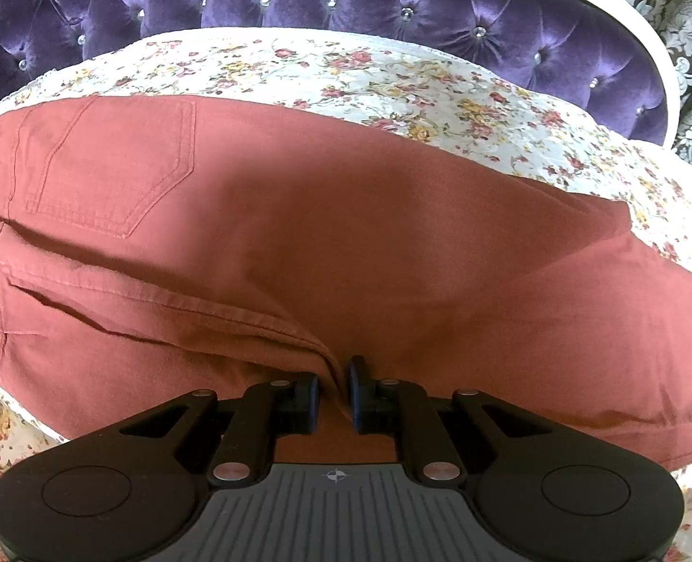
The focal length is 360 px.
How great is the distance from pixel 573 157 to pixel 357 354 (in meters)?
0.341

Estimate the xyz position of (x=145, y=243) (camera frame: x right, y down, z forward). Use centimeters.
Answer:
(-10.5, -2.0, 16.4)

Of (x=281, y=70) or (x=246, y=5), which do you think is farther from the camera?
(x=246, y=5)

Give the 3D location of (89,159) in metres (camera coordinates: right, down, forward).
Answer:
(-0.161, -0.077, 0.171)

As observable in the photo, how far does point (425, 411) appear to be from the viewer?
8.4cm

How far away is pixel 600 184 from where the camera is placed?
0.974ft

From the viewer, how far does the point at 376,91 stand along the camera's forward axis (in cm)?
31.8

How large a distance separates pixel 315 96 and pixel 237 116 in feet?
0.458

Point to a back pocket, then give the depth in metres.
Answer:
(115, 171), 0.171 metres

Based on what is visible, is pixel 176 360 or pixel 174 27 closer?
pixel 176 360

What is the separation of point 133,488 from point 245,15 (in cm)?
56.3

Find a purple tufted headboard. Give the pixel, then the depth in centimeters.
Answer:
(386, 10), 37.7 centimeters

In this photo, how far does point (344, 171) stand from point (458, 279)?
0.083m

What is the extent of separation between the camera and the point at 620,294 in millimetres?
171

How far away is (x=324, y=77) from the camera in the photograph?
32.3 cm

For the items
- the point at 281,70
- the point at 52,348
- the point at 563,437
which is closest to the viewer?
the point at 563,437

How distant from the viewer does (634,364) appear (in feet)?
0.516

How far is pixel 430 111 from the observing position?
30.9cm

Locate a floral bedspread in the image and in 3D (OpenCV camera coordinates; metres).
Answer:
(386, 81), at (0.045, -0.215, 0.338)

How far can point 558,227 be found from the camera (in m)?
0.184
